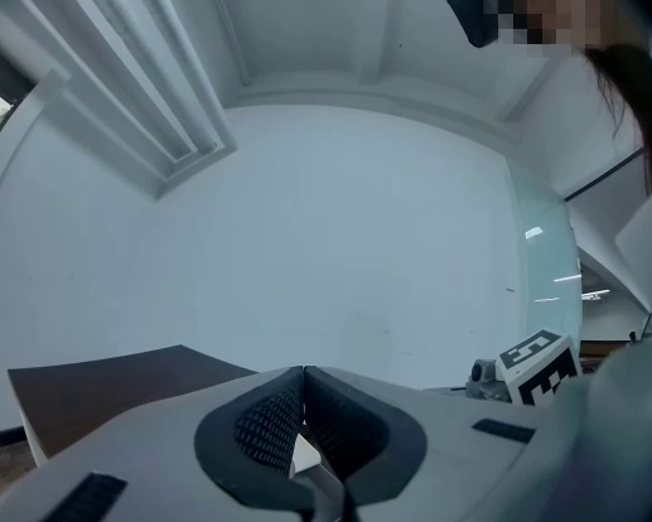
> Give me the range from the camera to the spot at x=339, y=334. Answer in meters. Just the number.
0.906
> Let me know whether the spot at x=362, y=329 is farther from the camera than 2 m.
No.
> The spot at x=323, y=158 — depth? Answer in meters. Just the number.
1.169
